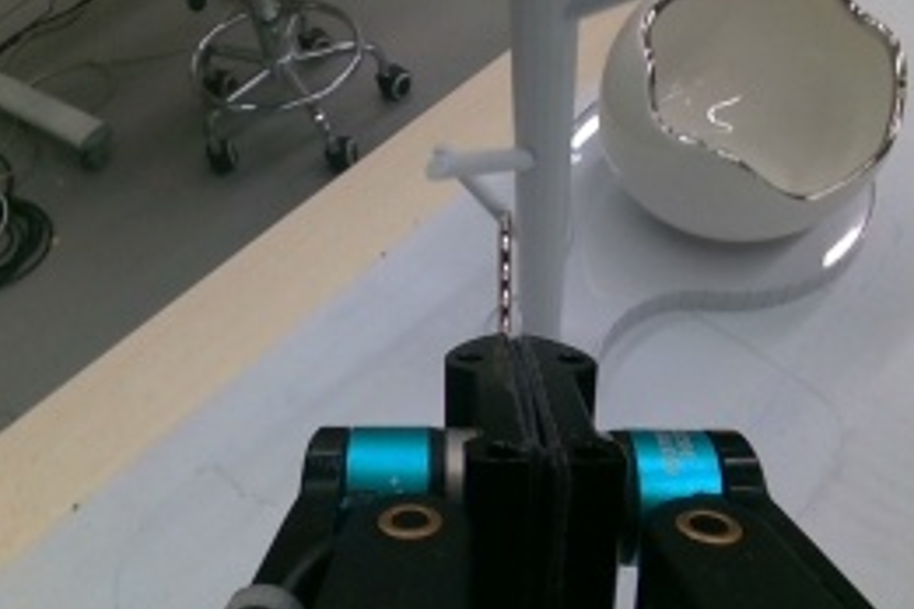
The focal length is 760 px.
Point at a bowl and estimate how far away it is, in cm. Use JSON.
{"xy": [754, 78], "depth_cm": 38.5}
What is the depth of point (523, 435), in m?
0.09
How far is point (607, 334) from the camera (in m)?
0.37
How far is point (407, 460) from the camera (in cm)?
8.8
